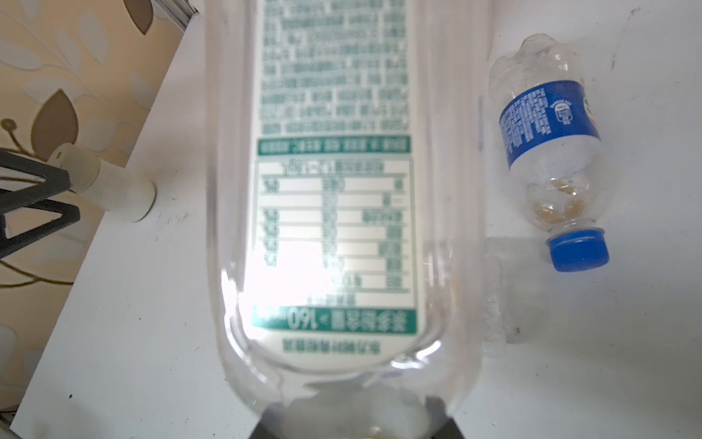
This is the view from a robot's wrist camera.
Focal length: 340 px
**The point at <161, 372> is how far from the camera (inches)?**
14.4in

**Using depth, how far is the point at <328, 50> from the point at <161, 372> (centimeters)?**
40.1cm

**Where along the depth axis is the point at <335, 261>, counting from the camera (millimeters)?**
71mm

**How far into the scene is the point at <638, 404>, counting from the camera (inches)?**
7.5in

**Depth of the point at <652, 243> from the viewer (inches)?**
8.5in

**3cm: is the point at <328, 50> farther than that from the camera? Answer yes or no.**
Yes

